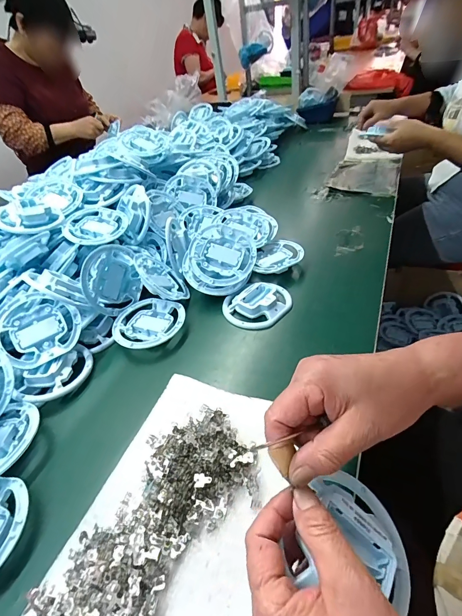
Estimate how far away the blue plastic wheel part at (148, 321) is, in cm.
48.3
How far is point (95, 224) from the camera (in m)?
0.555
